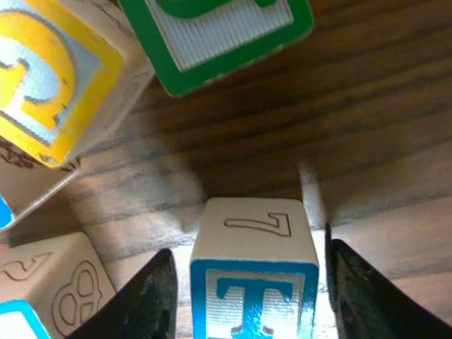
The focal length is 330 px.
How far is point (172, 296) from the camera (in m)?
0.091
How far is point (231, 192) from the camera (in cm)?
10.3
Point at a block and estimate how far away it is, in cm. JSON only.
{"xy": [254, 267], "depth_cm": 7.5}
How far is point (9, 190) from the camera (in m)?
0.075
